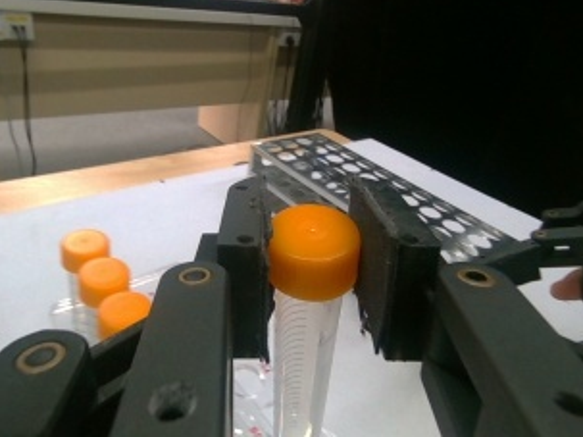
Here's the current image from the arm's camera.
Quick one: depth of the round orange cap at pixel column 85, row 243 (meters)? The round orange cap at pixel column 85, row 243 sits about 0.189 m away.
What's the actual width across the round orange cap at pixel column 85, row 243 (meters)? I'd estimate 0.020 m.
